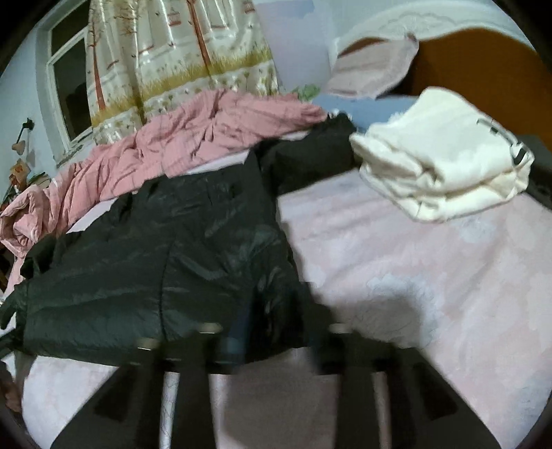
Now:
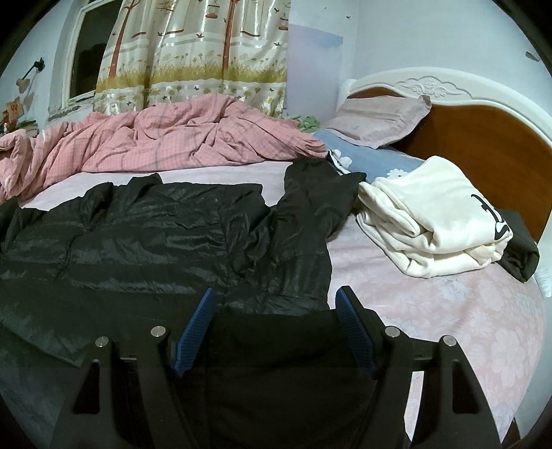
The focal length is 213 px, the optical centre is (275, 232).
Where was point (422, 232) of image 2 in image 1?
[423, 171]
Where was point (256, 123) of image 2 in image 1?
[249, 107]
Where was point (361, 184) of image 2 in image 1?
[351, 136]
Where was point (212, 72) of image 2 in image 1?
[196, 73]
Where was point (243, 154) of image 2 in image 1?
[243, 140]
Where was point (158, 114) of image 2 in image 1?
[155, 128]
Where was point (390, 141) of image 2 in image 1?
[387, 88]
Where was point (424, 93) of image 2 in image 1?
[408, 31]
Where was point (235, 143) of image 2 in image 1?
[233, 132]
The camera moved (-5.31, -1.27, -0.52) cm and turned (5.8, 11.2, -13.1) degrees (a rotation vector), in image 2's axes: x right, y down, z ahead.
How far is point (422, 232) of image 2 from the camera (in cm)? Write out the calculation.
In image 1: (423, 171)
Lens distortion: too large to triangulate
Estimated depth ≈ 22.9 cm
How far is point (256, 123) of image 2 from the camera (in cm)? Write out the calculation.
In image 1: (249, 107)
Lens distortion: too large to triangulate
Estimated depth ≈ 58.1 cm
